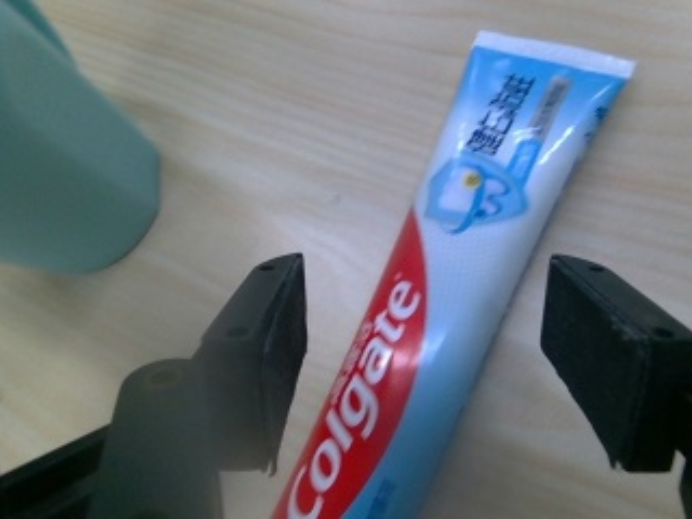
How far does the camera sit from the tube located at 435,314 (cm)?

Around 13 centimetres.

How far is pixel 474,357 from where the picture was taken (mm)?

Around 131 millimetres.

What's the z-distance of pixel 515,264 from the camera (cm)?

Around 14 centimetres.

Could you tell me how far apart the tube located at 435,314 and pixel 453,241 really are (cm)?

Around 2 centimetres.

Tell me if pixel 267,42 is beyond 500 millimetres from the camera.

No.

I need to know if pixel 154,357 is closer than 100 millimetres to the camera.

No.

